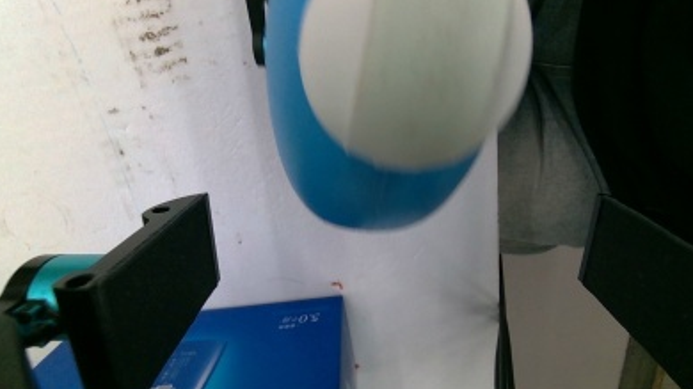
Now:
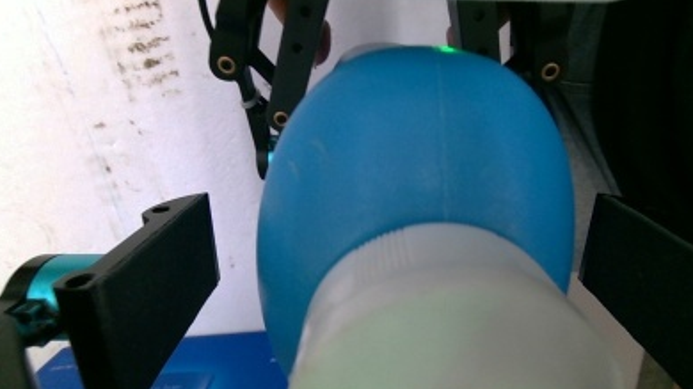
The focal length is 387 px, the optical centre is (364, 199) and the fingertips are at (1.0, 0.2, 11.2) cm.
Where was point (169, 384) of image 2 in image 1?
[186, 350]
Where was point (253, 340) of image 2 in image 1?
[264, 311]
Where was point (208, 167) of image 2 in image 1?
[216, 149]
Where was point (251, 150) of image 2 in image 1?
[257, 131]
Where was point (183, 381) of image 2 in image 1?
[199, 347]
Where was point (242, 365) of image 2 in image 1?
[254, 333]
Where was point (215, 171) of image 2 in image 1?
[223, 152]
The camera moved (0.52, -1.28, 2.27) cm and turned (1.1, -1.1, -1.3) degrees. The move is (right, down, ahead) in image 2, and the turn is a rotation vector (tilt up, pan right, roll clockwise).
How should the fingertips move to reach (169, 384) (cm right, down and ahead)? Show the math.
Match in image 1: (186, 350)
Lens distortion: small
With the camera's turn undone = (186, 350) rotated by (-1.1, 1.1, 1.3) degrees = (190, 353)
Disparity in y = 353 - 384 = -31 px
Pixels from centre = 353 - 199 = 154 px
Depth = (focal length × move down - pixels from centre × move ahead) / disparity = (387 × (-1.28) - 154 × 2.27) / (-31) = (-495.36 - 349.58) / (-31) = -844.94 / (-31) = 27.3 cm
Right of the camera ≈ -13.9 cm
Down from the camera ≈ 13.2 cm
From the fingertips = (right, down, depth) - fingertips = (-13.9, 13.2, 27.3) - (1.0, 0.2, 11.2) = (-14.9, 13.0, 16.1) cm
Between the fingers? no
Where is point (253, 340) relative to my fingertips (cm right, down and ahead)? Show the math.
Match in image 1: (264, 311)
Lens distortion: small
With the camera's turn undone = (264, 311) rotated by (-1.1, 1.1, 1.3) degrees = (269, 316)
Disparity in y = 316 - 340 = -24 px
Pixels from centre = 316 - 199 = 117 px
Depth = (focal length × move down - pixels from centre × move ahead) / disparity = (387 × (-1.28) - 117 × 2.27) / (-24) = (-495.36 - 265.59) / (-24) = -760.95 / (-24) = 31.7 cm
Right of the camera = (x - centre x) × depth / focal length = (253 - 364) × 31.7 / 387 = -9.1 cm
Down from the camera = (y - centre y) × depth / focal length = (340 - 199) × 31.7 / 387 = 11.5 cm
From the fingertips = (right, down, depth) - fingertips = (-9.1, 11.5, 31.7) - (1.0, 0.2, 11.2) = (-10.1, 11.3, 20.5) cm
Between the fingers? no
